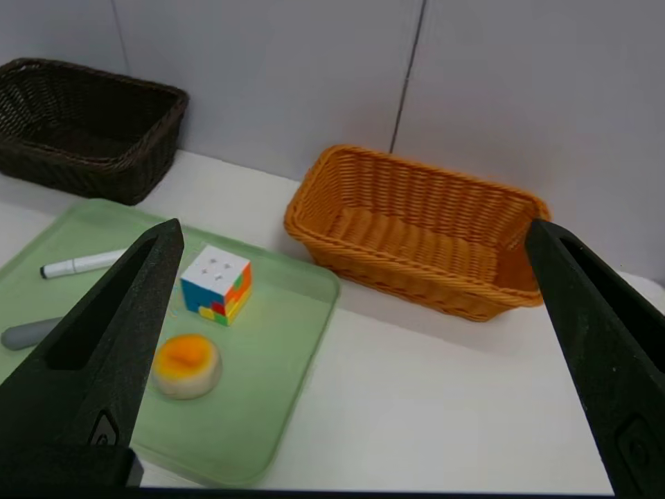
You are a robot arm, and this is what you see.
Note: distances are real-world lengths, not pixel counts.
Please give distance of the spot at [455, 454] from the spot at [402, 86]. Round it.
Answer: 41 centimetres
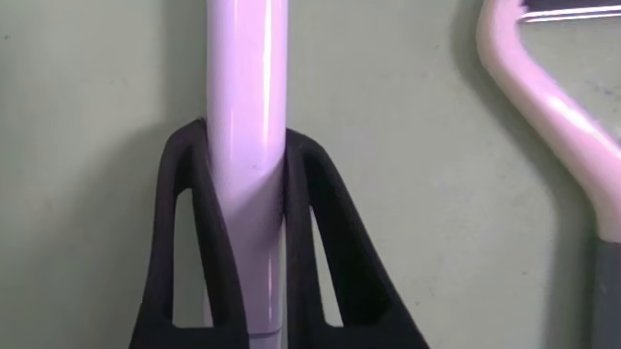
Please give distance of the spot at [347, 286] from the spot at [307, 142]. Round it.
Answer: 4 centimetres
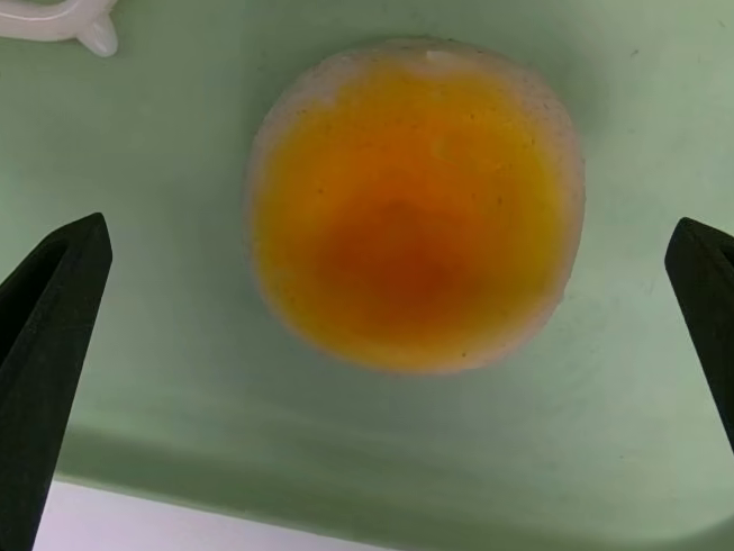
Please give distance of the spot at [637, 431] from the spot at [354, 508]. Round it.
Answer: 7 centimetres
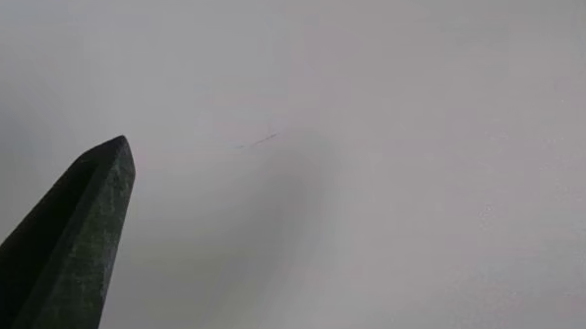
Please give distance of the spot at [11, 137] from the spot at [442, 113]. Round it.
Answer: 17 centimetres
